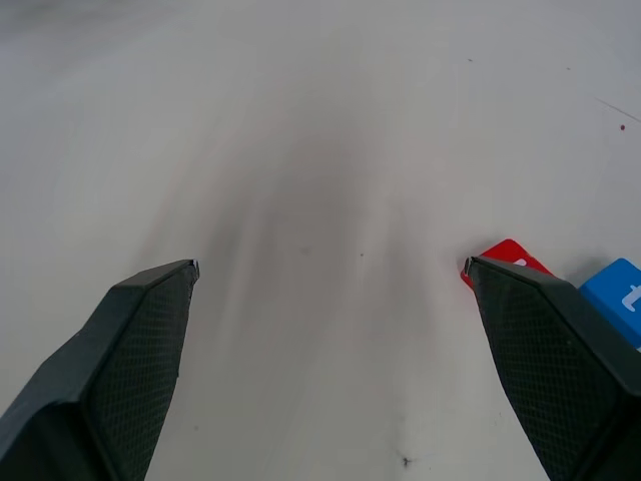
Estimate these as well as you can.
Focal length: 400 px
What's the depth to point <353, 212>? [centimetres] Its depth is about 20.9cm.
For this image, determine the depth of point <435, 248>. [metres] 0.195m or so.
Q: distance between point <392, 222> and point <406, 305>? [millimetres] About 47mm, straight-line.
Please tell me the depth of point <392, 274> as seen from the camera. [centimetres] It's 18.7cm away.
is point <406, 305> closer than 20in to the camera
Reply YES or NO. YES.
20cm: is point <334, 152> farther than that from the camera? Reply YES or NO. YES.
